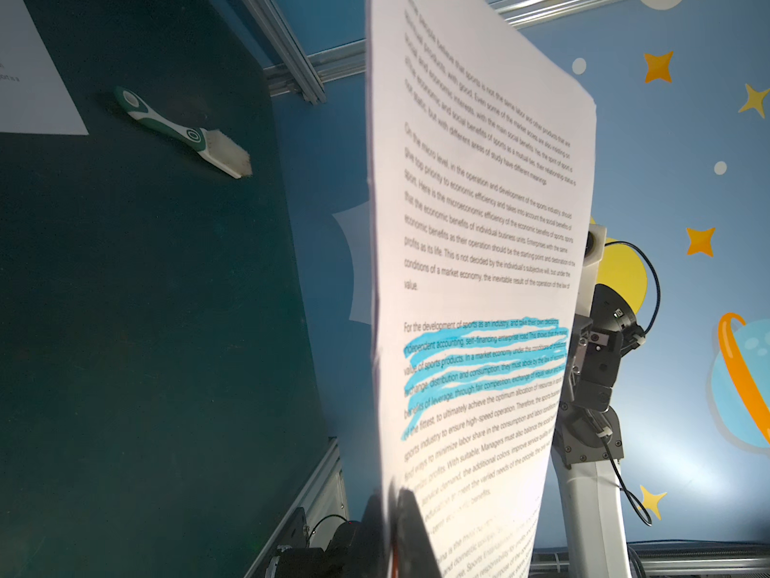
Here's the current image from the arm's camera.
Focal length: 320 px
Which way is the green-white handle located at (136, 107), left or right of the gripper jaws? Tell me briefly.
Easy: left.
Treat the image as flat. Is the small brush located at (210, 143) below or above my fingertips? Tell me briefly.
The small brush located at (210, 143) appears above the fingertips in the image.
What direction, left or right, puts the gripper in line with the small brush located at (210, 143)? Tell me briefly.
Pretty sure it's left.
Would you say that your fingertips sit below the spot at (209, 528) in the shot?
No.
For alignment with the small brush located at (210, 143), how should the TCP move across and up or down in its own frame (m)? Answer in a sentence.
Move the gripper 0.218 metres to the left and 0.085 metres up.
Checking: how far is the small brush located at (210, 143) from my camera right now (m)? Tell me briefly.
It's about 0.389 metres away.
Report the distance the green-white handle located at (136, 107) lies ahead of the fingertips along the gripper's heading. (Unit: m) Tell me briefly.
0.290 metres in the pointing direction.
